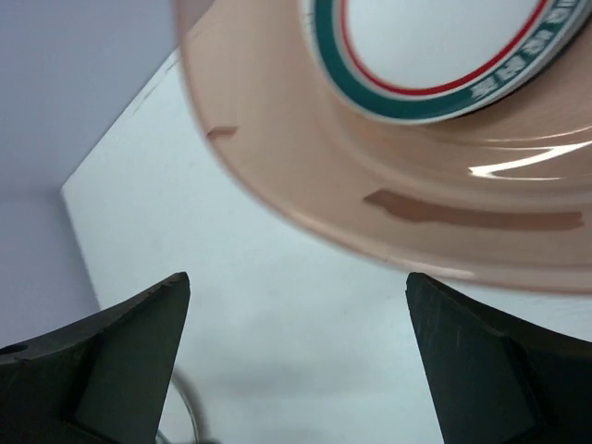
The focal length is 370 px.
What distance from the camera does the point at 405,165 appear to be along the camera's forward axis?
0.359 m

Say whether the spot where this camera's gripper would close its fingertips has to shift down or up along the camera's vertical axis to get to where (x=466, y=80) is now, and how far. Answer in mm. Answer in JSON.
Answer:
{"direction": "up", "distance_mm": 128}

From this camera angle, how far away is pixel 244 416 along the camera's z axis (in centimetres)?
56.0

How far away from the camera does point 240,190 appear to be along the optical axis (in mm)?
499

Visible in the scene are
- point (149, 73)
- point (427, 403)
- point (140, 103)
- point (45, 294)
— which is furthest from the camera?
point (45, 294)

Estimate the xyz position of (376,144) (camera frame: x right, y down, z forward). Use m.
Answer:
(0.077, -0.081, 0.370)

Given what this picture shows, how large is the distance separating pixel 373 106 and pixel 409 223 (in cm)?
10.6

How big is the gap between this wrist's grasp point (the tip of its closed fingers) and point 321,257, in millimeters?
286

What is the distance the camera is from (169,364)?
0.128 meters

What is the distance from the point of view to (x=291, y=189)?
0.280m

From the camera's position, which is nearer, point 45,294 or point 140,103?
point 140,103

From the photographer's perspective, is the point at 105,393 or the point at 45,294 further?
the point at 45,294

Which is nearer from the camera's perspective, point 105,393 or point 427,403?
point 105,393

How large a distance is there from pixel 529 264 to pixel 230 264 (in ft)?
1.343

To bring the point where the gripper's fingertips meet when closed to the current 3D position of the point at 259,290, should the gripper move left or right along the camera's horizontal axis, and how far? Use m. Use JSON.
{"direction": "left", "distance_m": 0.055}

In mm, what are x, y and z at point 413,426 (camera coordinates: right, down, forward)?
(123, 219, 390)

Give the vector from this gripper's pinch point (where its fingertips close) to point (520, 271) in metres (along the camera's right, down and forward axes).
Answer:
(0.119, 0.002, 0.043)

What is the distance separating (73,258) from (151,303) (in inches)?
34.64

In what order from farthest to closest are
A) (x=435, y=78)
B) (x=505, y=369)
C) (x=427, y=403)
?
(x=427, y=403), (x=435, y=78), (x=505, y=369)

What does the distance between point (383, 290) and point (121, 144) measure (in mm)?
559

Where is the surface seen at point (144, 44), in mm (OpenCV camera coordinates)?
(-220, -254, 510)

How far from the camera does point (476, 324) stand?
3.57 inches

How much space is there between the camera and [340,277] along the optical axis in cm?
42.1

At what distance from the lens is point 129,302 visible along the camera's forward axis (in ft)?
0.366

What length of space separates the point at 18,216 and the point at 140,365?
2.948 ft

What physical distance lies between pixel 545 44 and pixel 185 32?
258 millimetres

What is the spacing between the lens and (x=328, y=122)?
1.168ft
